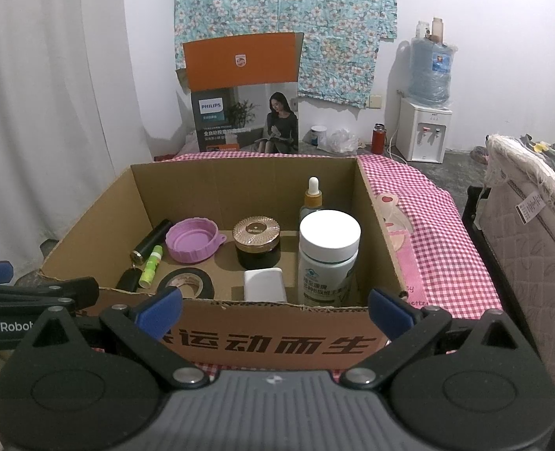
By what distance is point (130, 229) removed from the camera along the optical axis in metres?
0.38

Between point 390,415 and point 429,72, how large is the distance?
1744mm

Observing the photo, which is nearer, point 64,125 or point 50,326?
point 50,326

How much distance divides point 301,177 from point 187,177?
153 mm

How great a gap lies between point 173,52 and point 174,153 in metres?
0.66

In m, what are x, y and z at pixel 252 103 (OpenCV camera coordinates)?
(-0.101, -0.506, 1.137)

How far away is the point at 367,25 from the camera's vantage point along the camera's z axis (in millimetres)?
1369

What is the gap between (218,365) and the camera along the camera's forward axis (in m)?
0.26

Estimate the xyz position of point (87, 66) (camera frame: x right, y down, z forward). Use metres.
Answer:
(-0.954, -0.804, 1.082)

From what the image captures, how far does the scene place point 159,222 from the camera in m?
0.43

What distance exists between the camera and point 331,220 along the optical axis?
0.863 ft

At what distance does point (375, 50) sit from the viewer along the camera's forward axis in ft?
4.79

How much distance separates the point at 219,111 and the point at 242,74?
7.38 inches

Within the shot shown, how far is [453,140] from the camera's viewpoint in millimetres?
1679

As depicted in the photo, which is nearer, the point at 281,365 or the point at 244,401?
the point at 244,401

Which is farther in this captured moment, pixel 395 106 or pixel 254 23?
pixel 395 106

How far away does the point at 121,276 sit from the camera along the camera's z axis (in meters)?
0.35

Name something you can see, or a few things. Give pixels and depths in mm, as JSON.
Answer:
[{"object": "checked cloth", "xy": [427, 225], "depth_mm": 394}, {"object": "tall white bottle", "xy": [329, 252], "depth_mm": 240}, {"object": "open cardboard box", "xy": [270, 334], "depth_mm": 206}]
